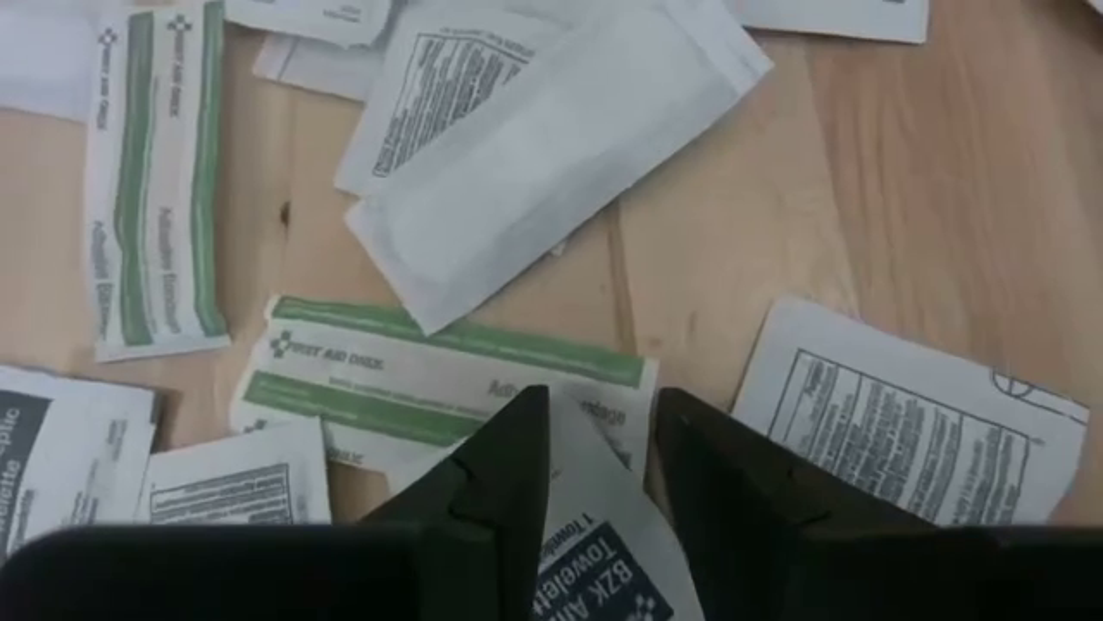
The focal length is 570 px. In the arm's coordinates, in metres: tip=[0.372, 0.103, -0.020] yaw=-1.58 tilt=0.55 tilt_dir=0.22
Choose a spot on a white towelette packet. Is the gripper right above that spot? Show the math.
White towelette packet: at (593, 552)
Spot straight below the gripper: (620, 405)
Offset right in the image ≈ -0.005 m
Offset up in the image ≈ -0.027 m
Image right, in the arm's axes = (cos(yaw), sin(yaw)) = (cos(-1.58), sin(-1.58)) = (-0.009, -1.000)
Image up, in the arm's axes = (-sin(yaw), cos(yaw)) = (1.000, -0.009)
Move = offset right × image right + offset up × image up = -0.005 × (-0.009, -1.000) + (-0.027) × (1.000, -0.009) = (-0.027, 0.005) m
Goal = tip + move = (0.372, 0.103) + (-0.027, 0.005) = (0.345, 0.108) m
Length of the move = √((-0.027)² + 0.005²) = 0.027 m
Lined up (within 0.02 m)? 0.027 ≥ 0.02, so no
